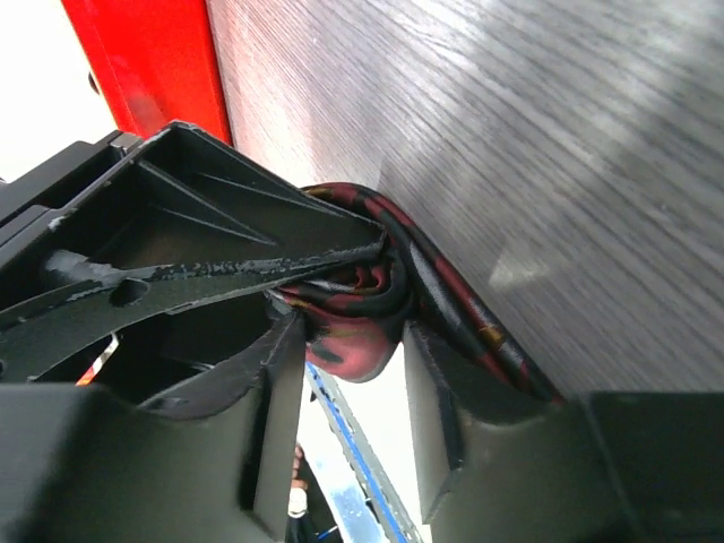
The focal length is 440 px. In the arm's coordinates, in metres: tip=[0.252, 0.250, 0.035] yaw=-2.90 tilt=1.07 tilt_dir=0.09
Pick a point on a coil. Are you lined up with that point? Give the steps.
Coil: at (339, 312)
Going straight down, the gripper lands at: (417, 298)
Gap right in the picture ≈ 0.003 m
Gap up in the picture ≈ 0.013 m, after correcting for the viewing angle (in raw pixels, the point is below the landing spot)
Picture right, in the arm's axes = (cos(yaw), sin(yaw)) = (cos(-2.90), sin(-2.90)) = (-0.971, -0.239)
Picture up, in the arm's axes = (-sin(yaw), cos(yaw)) = (0.239, -0.971)
Move = gap right × picture right + gap up × picture up = 0.003 × (-0.971, -0.239) + 0.013 × (0.239, -0.971) = (0.000, -0.013) m
Target = tip + move = (0.252, 0.250) + (0.000, -0.013) = (0.252, 0.237) m
Distance to move = √(0.000² + (-0.013)²) = 0.013 m
Lined up (within 0.02 m)? 0.013 < 0.02, so yes
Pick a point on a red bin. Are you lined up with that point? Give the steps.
Red bin: at (158, 57)
Going straight down, the gripper lands at: (417, 298)
Gap right in the picture ≈ -0.231 m
Gap up in the picture ≈ 0.026 m
Picture right, in the arm's axes = (cos(yaw), sin(yaw)) = (cos(-2.90), sin(-2.90)) = (-0.971, -0.239)
Picture up, in the arm's axes = (-sin(yaw), cos(yaw)) = (0.239, -0.971)
Move = gap right × picture right + gap up × picture up = -0.231 × (-0.971, -0.239) + 0.026 × (0.239, -0.971) = (0.231, 0.030) m
Target = tip + move = (0.252, 0.250) + (0.231, 0.030) = (0.483, 0.280) m
Distance to move = √(0.231² + 0.030²) = 0.233 m
Lined up (within 0.02 m)? 0.233 ≥ 0.02, so no
